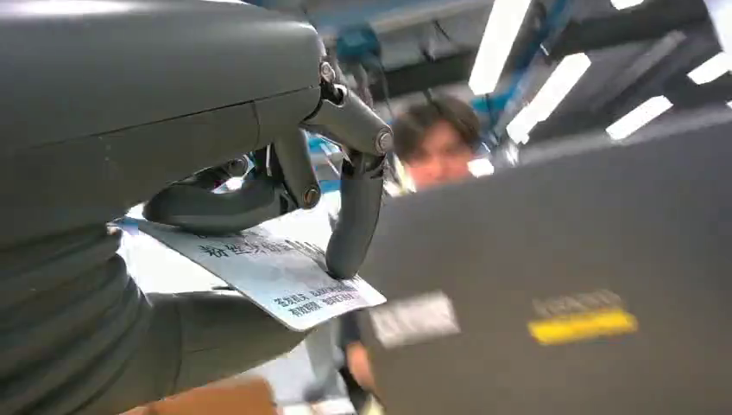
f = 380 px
the spot at pixel (350, 72) depth from viewpoint = 2.08 meters.
the spot at pixel (350, 72) to the spot at pixel (343, 69) straight line = 0.04 meters.
viewer distance to the spot at pixel (343, 69) = 2.08 meters.
